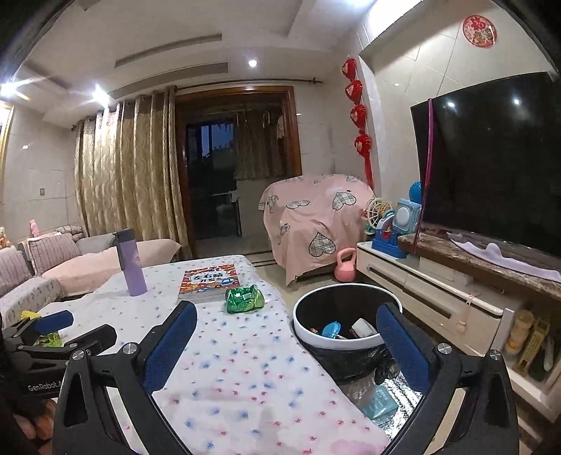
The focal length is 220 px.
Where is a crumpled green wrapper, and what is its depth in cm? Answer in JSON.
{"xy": [244, 299], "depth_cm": 43.9}
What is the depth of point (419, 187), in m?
1.09
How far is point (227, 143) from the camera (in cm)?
343.8
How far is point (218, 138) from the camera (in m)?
3.38
